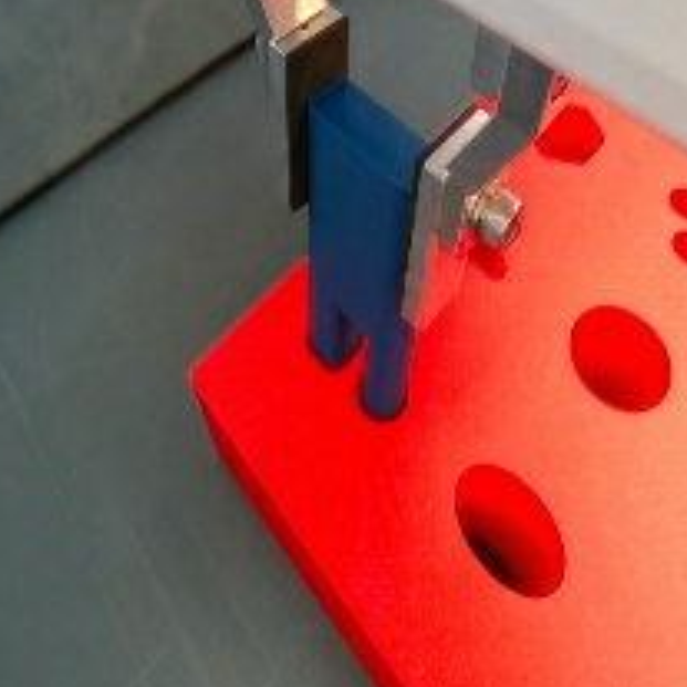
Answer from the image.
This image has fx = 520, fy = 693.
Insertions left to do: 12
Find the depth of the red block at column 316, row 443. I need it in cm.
~18.1 cm.
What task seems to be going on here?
Inserting a two-pronged piece into a board
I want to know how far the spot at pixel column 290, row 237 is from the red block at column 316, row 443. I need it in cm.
~12.9 cm.
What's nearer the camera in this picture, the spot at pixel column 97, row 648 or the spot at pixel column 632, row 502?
The spot at pixel column 632, row 502.
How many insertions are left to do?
There are 12 insertions left to do.
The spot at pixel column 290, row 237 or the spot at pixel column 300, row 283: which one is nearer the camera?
The spot at pixel column 300, row 283.
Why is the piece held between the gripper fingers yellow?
The piece held between the gripper fingers is blue, not yellow.
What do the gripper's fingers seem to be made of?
The gripper's fingers seem to be made of metal.
